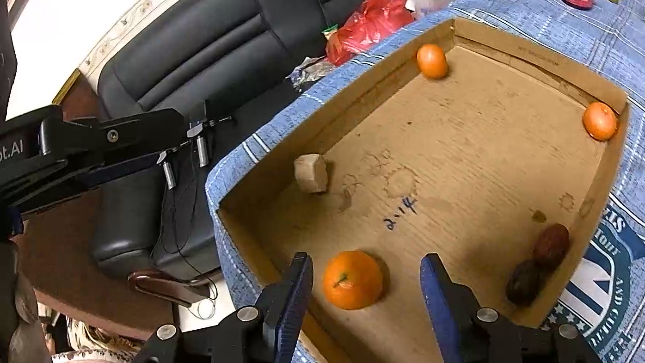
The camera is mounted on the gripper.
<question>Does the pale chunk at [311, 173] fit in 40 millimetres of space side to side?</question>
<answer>yep</answer>
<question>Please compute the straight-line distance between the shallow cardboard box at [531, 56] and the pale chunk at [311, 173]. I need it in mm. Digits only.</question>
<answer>231</answer>
